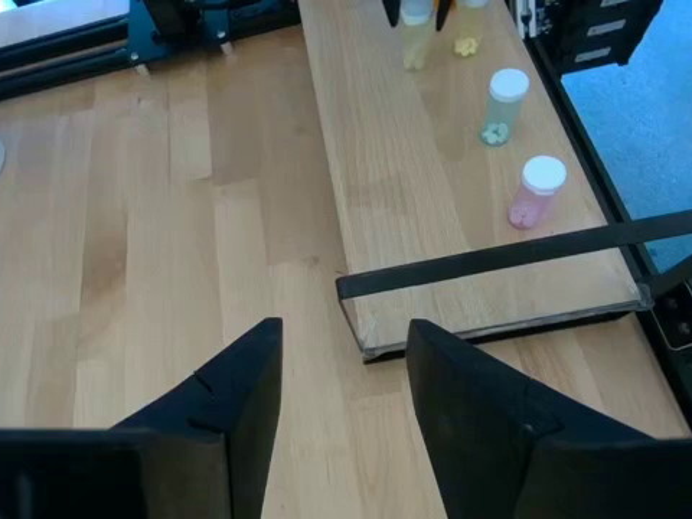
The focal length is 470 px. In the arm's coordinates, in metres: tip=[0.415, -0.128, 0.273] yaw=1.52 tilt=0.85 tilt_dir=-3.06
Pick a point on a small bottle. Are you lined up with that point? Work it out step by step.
Small bottle: at (509, 84)
Where the gripper would land if lowered vertically: (376, 459)
Error right in the picture ≈ 0.117 m
Error up in the picture ≈ 0.237 m
Picture right, in the arm's axes = (cos(yaw), sin(yaw)) = (cos(1.52), sin(1.52)) = (0.051, 0.999)
Picture up, in the arm's axes = (-sin(yaw), cos(yaw)) = (-0.999, 0.051)
Move = error right · picture right + error up · picture up = 0.117 · (0.051, 0.999) + 0.237 · (-0.999, 0.051) = (-0.231, 0.129) m
Goal = tip + move = (0.415, -0.128) + (-0.231, 0.129) = (0.184, 0.001) m
Length of the move = √((-0.231)² + 0.129²) = 0.265 m
Lined up (within 0.02 m)? 0.265 ≥ 0.02, so no
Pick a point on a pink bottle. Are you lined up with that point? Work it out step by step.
Pink bottle: at (545, 170)
Where the gripper would land if lowered vertically: (376, 459)
Error right in the picture ≈ 0.125 m
Error up in the picture ≈ 0.162 m
Picture right, in the arm's axes = (cos(yaw), sin(yaw)) = (cos(1.52), sin(1.52)) = (0.051, 0.999)
Picture up, in the arm's axes = (-sin(yaw), cos(yaw)) = (-0.999, 0.051)
Move = error right · picture right + error up · picture up = 0.125 · (0.051, 0.999) + 0.162 · (-0.999, 0.051) = (-0.155, 0.133) m
Goal = tip + move = (0.415, -0.128) + (-0.155, 0.133) = (0.260, 0.005) m
Length of the move = √((-0.155)² + 0.133²) = 0.204 m
Lined up (within 0.02 m)? 0.204 ≥ 0.02, so no
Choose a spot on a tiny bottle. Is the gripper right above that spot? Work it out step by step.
Tiny bottle: at (413, 42)
Where the gripper would land if lowered vertically: (376, 459)
Error right in the picture ≈ 0.061 m
Error up in the picture ≈ 0.339 m
Picture right, in the arm's axes = (cos(yaw), sin(yaw)) = (cos(1.52), sin(1.52)) = (0.051, 0.999)
Picture up, in the arm's axes = (-sin(yaw), cos(yaw)) = (-0.999, 0.051)
Move = error right · picture right + error up · picture up = 0.061 · (0.051, 0.999) + 0.339 · (-0.999, 0.051) = (-0.336, 0.078) m
Goal = tip + move = (0.415, -0.128) + (-0.336, 0.078) = (0.079, -0.050) m
Length of the move = √((-0.336)² + 0.078²) = 0.345 m
Lined up (within 0.02 m)? 0.345 ≥ 0.02, so no
